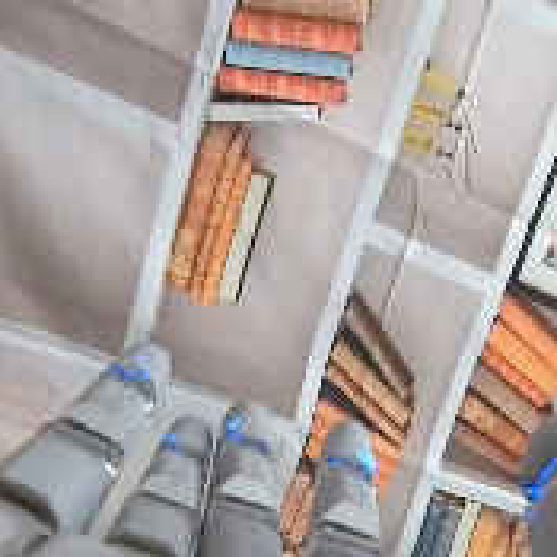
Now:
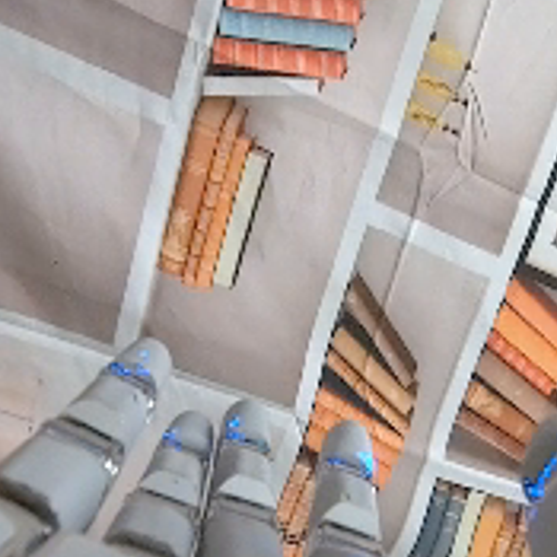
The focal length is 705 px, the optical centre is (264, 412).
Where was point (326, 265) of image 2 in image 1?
[325, 281]
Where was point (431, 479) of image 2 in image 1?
[427, 488]
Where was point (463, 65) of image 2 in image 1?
[456, 92]
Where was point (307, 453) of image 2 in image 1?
[307, 463]
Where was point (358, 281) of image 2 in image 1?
[356, 297]
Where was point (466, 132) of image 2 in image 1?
[459, 155]
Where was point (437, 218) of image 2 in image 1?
[432, 237]
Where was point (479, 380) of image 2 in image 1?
[473, 393]
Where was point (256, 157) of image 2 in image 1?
[259, 179]
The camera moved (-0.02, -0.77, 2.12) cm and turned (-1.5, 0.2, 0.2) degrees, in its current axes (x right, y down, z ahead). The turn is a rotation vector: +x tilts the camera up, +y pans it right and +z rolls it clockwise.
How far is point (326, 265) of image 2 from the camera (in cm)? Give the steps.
In image 1: (325, 281)
Lens distortion: small, but non-square pixels can throw off triangulation
Estimated depth ≈ 56.0 cm
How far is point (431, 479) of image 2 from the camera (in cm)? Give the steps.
In image 1: (427, 488)
Lens distortion: small, but non-square pixels can throw off triangulation
Estimated depth ≈ 63.9 cm
